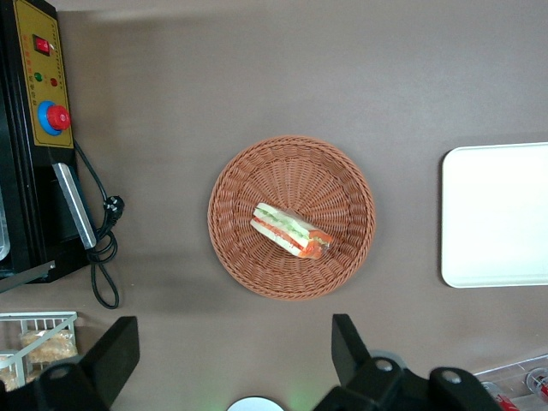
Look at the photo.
the sandwich distance to camera - 0.534 m
the basket width, estimated - 0.294 m
the basket camera distance - 0.613 m
